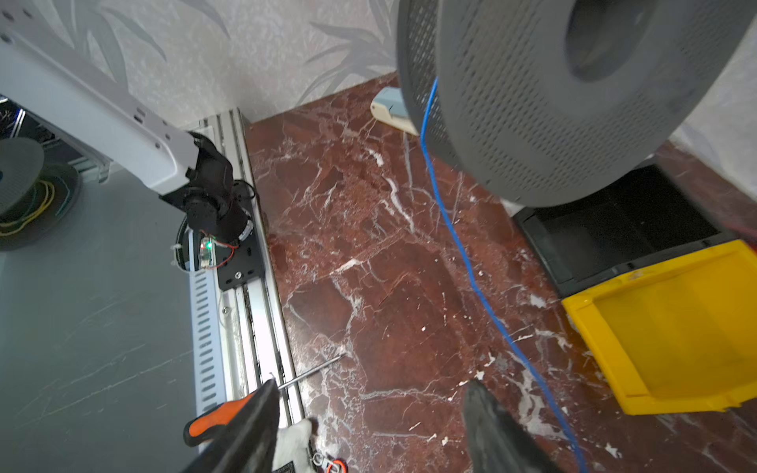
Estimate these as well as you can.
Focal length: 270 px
Q1. Which way should I jog the tool to line it up with the yellow bin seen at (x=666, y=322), left or right? Tell me briefly.
A1. I'd say right.

Q2. What's the approach distance from the fingertips to the yellow bin? Tell me briefly.
A2. Estimated 19cm.

